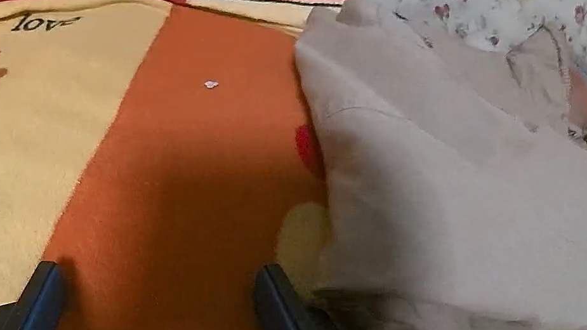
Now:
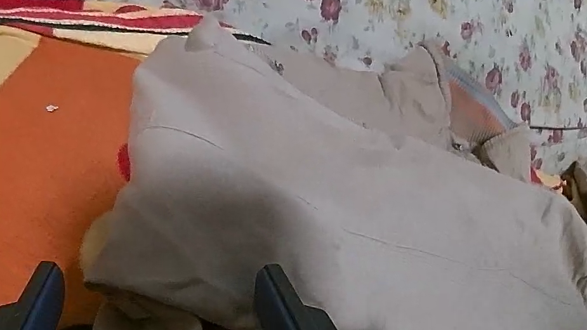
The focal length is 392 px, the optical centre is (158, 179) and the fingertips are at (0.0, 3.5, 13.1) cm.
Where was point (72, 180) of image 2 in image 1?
[251, 169]
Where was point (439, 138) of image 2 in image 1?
[562, 124]
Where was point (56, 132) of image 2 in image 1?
[222, 113]
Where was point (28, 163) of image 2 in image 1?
[198, 149]
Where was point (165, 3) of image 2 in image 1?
out of view
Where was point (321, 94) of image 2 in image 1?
[465, 74]
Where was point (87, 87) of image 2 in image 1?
[240, 61]
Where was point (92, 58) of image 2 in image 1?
[235, 28]
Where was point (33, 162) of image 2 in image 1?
[204, 148]
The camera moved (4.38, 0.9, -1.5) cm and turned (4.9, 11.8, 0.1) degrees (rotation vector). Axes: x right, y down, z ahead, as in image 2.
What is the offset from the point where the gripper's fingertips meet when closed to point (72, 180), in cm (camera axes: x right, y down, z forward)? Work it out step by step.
Match in image 1: (251, 169)
Lens distortion: small
Without the rotation = (251, 169) rotated by (-4.9, -11.8, -0.1) degrees = (169, 202)
Parallax in x = 169 − 72 = 97 px
Pixels from centre = 169 − 158 = 11 px
Depth = (focal length × move right − pixels from centre × move ahead) ÷ parallax = (392 × 4.38 − 11 × (-1.5)) ÷ 97 = (1716.96 − (-16.5)) ÷ 97 = 1733.46 ÷ 97 = 17.9 cm
Right of the camera = (x − centre x) × depth ÷ focal length = (72 − 158) × 17.9 ÷ 392 = -3.9 cm
Down from the camera = (y − centre y) × depth ÷ focal length = (180 − 179) × 17.9 ÷ 392 = 0.0 cm
Offset = (right, down, depth) − fingertips = (-3.9, 0.0, 17.9) − (0.0, 3.5, 13.1) = (-3.9, -3.5, 4.8) cm
Would the fingertips close on that exact spot? no
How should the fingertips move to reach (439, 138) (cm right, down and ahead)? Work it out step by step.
Match in image 1: (562, 124)
Lens distortion: too large to triangulate
Estimated depth ≈ 24.6 cm
Right of the camera ≈ 21.9 cm
Down from the camera ≈ -3.2 cm
Offset = (right, down, depth) − fingertips = (21.9, -3.2, 24.6) − (0.0, 3.5, 13.1) = (21.9, -6.7, 11.5) cm
Would the fingertips close on that exact spot? no
